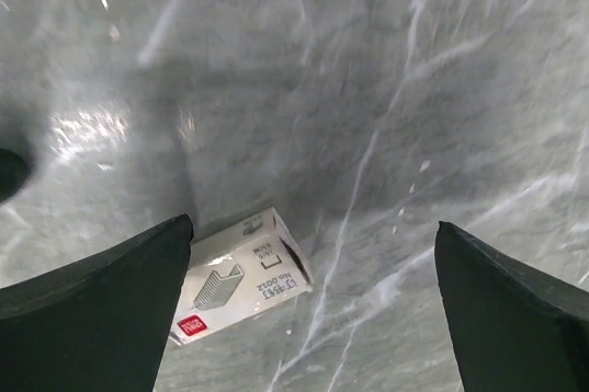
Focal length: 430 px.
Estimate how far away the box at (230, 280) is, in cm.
15.9
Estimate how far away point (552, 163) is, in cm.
17.1
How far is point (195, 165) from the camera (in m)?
0.146
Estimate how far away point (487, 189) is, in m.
0.172
